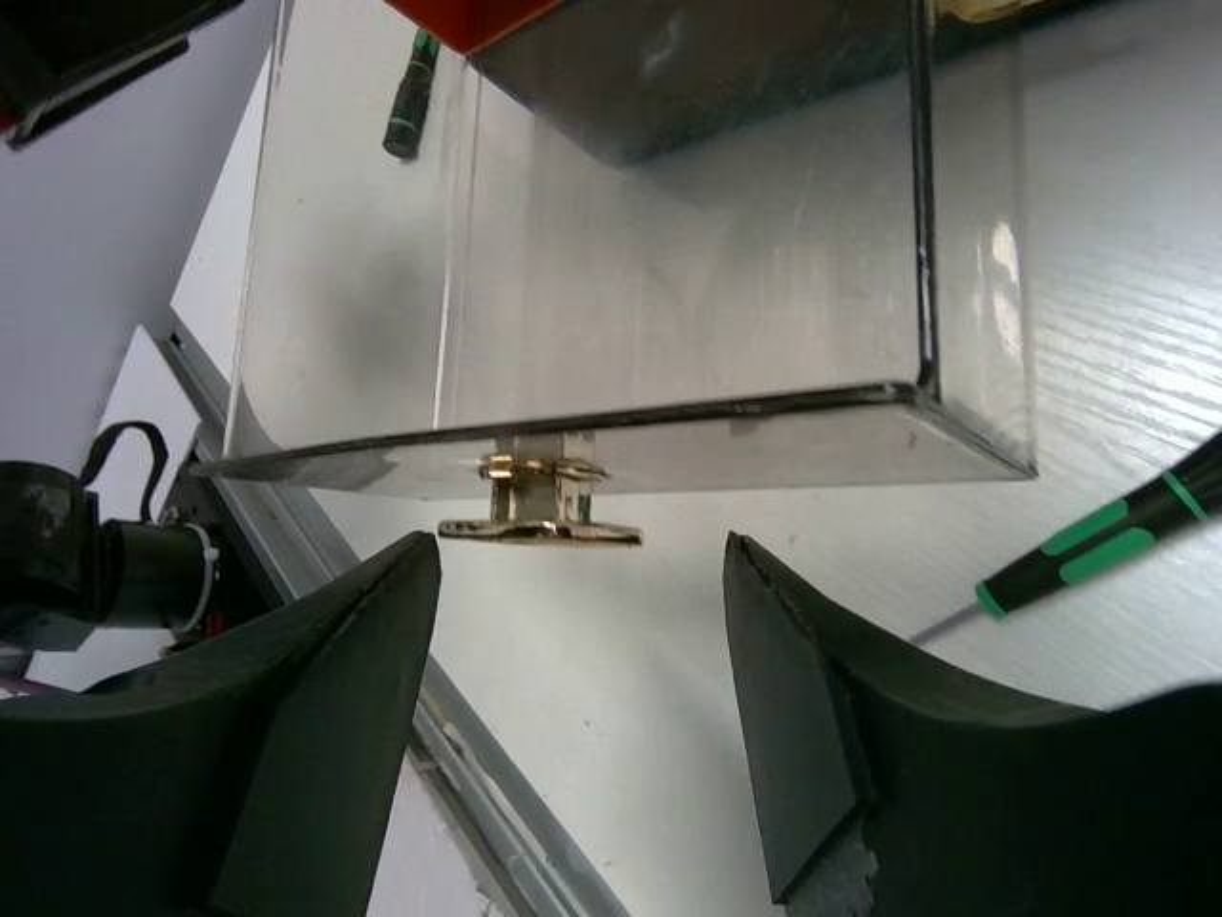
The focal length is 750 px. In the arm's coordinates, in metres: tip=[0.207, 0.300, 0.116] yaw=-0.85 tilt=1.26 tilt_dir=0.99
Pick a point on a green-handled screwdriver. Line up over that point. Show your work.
Green-handled screwdriver: at (1180, 497)
Spot straight below the gripper: (579, 553)
Gap right in the image ≈ 0.095 m
Gap up in the image ≈ 0.014 m
Image right, in the arm's axes = (cos(yaw), sin(yaw)) = (cos(-0.85), sin(-0.85)) = (0.660, -0.751)
Image up, in the arm's axes = (-sin(yaw), cos(yaw)) = (0.751, 0.660)
Move = gap right * image right + gap up * image up = 0.095 * (0.660, -0.751) + 0.014 * (0.751, 0.660) = (0.073, -0.062) m
Goal = tip + move = (0.207, 0.300) + (0.073, -0.062) = (0.280, 0.238) m
Distance to move = sqrt(0.073^2 + (-0.062)^2) = 0.096 m
Lined up before moving (within 0.02 m)? 0.096 >= 0.02, so no
